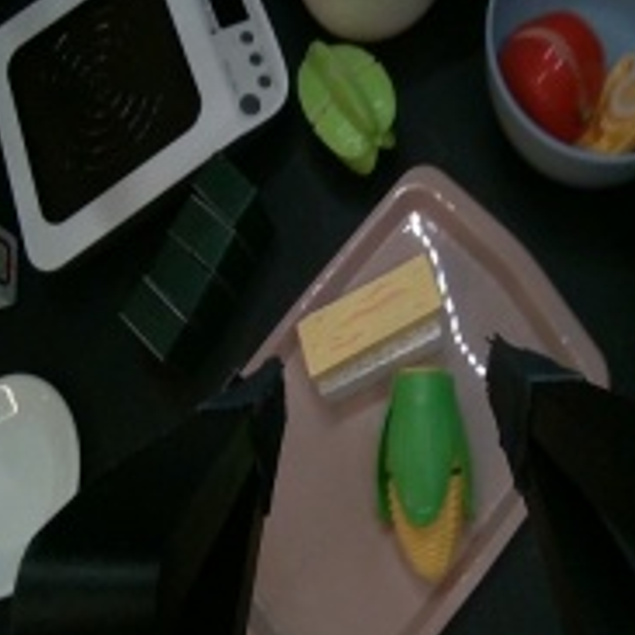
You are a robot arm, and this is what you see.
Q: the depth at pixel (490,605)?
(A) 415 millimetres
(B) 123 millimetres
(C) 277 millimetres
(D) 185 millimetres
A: C
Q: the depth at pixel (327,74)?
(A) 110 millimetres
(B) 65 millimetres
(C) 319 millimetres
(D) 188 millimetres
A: C
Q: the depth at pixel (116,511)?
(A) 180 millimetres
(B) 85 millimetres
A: B
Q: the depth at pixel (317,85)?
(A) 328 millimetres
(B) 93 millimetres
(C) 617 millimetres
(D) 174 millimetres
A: A
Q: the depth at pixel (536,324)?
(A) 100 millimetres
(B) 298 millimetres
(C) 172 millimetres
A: B
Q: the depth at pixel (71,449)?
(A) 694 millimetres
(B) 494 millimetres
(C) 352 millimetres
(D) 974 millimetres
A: C
